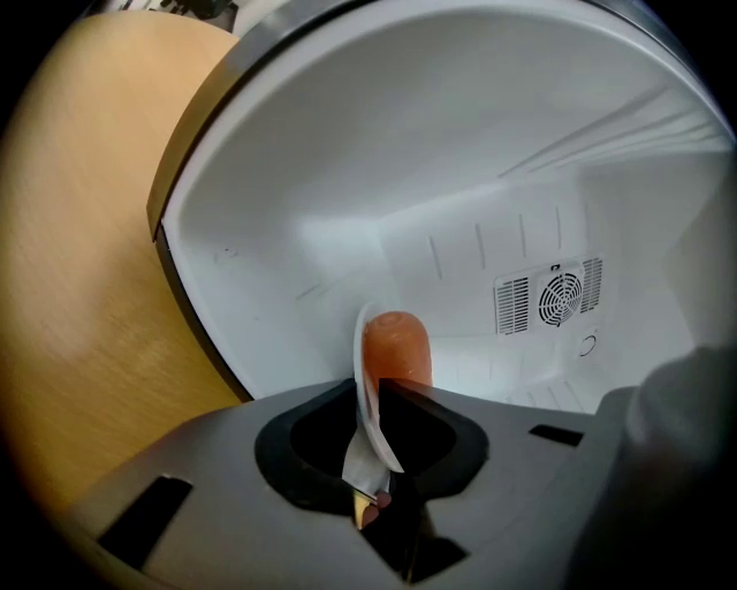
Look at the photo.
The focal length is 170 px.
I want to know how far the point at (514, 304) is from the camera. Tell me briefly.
Depth: 20.4 centimeters.
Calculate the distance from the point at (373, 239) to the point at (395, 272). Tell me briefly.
approx 5.4 centimeters
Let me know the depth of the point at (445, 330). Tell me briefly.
It's about 24.7 centimeters away.
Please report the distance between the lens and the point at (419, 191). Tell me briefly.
About 16.7 centimeters.
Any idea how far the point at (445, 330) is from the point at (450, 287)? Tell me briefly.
~6.9 centimeters
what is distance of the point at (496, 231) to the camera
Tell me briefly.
Roughly 17.8 centimeters from the viewpoint.
